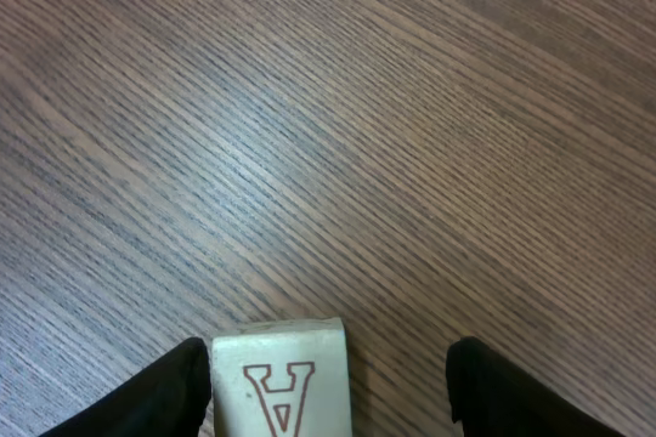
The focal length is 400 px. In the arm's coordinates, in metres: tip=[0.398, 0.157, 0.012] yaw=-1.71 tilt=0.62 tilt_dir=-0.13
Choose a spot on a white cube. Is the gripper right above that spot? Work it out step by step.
White cube: at (278, 370)
Spot straight below the gripper: (330, 359)
Error right in the image ≈ -0.012 m
Error up in the image ≈ -0.003 m
Image right, in the arm's axes = (cos(yaw), sin(yaw)) = (cos(-1.71), sin(-1.71)) = (-0.139, -0.990)
Image up, in the arm's axes = (-sin(yaw), cos(yaw)) = (0.990, -0.139)
Move = error right · image right + error up · image up = -0.012 · (-0.139, -0.990) + (-0.003) · (0.990, -0.139) = (-0.001, 0.012) m
New position = tip + move = (0.398, 0.157) + (-0.001, 0.012) = (0.397, 0.169) m
Length of the move = √((-0.001)² + 0.012²) = 0.012 m
Lined up (within 0.02 m)? 0.012 < 0.02, so yes
